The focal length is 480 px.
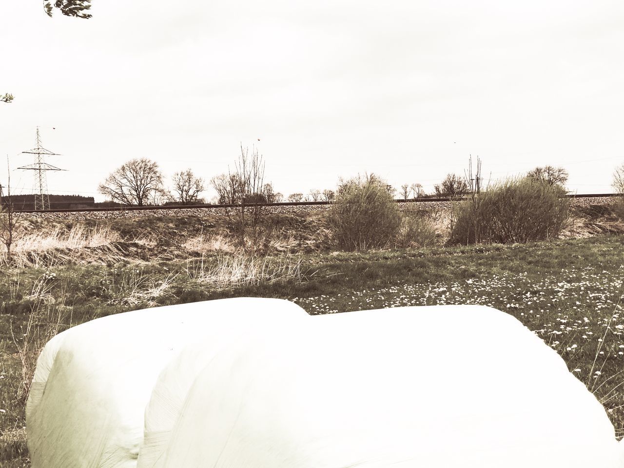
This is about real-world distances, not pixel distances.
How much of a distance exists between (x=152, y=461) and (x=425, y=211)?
106ft

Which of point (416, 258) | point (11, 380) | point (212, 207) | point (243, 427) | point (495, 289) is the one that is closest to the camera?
point (243, 427)

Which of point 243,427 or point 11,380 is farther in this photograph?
point 11,380

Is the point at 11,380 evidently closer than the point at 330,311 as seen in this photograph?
Yes

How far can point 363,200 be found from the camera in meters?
23.4

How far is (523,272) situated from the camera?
14125mm

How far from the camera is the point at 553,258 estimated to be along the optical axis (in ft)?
51.2

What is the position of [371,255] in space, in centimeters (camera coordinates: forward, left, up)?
(1761, -218, -77)

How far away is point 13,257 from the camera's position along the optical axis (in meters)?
17.6

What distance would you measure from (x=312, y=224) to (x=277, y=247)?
224 inches

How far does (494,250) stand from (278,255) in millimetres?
10239

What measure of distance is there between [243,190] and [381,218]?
25.5 feet

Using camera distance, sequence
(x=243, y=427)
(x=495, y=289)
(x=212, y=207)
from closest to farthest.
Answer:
(x=243, y=427) < (x=495, y=289) < (x=212, y=207)

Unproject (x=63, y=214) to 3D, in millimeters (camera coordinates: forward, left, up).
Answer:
(28156, 14501, 1124)

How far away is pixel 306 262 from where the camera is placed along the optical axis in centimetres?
1623

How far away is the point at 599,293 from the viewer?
33.5ft

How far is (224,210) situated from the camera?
3375 centimetres

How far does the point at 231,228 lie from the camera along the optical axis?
1241 inches

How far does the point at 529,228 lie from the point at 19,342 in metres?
21.9

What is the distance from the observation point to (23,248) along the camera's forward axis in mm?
19016

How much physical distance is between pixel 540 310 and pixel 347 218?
14.7 m

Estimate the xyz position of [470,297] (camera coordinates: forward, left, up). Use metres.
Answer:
(11.36, -3.73, -1.49)

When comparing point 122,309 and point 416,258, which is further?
point 416,258
